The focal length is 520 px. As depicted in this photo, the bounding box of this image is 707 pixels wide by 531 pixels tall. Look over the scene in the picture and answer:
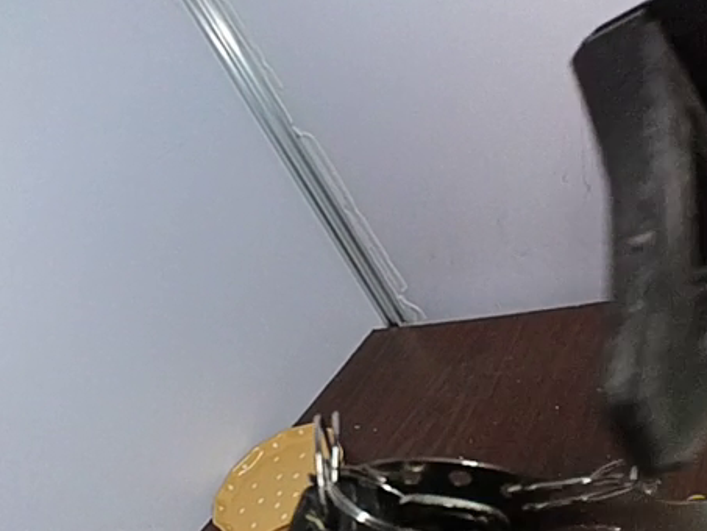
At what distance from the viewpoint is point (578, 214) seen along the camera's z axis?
24.69 inches

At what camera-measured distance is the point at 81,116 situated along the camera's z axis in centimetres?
61.9

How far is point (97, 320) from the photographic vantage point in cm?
60.1

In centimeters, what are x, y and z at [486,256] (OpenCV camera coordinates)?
(19.6, -1.2, 75.8)

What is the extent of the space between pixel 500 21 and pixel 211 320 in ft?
1.762

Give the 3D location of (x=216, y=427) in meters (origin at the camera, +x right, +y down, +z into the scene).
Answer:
(-0.187, 0.224, 0.684)

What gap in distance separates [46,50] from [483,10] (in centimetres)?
57.2

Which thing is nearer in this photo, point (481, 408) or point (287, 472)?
point (481, 408)

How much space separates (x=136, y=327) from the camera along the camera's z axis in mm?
634

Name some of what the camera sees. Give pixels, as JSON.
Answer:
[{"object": "keyring", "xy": [345, 477]}]

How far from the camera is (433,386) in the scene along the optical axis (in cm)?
66.9

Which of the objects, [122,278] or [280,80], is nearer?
[122,278]

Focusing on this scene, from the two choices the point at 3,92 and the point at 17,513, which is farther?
the point at 3,92

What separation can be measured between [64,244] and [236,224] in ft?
0.848

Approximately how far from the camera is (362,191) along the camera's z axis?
2.695 ft

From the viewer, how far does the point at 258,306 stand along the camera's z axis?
2.508ft

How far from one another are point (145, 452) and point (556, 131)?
646 millimetres

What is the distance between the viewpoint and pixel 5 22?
1.794 ft
